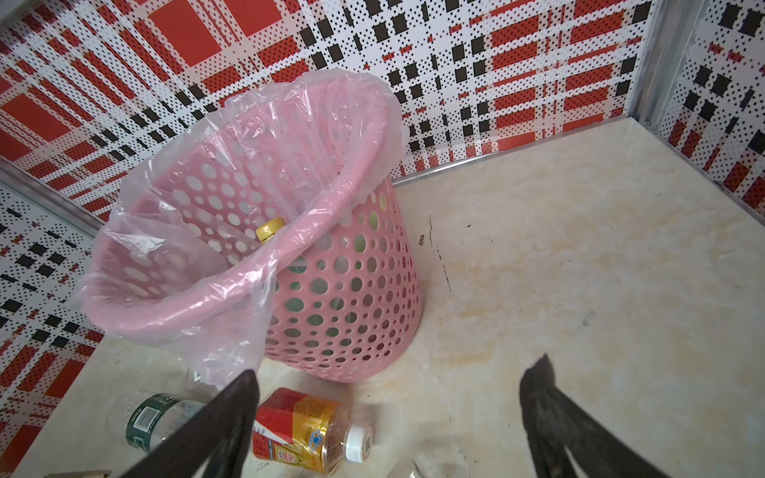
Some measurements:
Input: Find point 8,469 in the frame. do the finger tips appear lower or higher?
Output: higher
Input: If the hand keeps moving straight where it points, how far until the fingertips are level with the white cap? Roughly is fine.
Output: about 99 mm
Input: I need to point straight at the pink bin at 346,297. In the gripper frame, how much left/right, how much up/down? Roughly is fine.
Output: left by 32 mm and down by 50 mm
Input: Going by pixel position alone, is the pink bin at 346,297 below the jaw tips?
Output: no
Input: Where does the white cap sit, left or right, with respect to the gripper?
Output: left
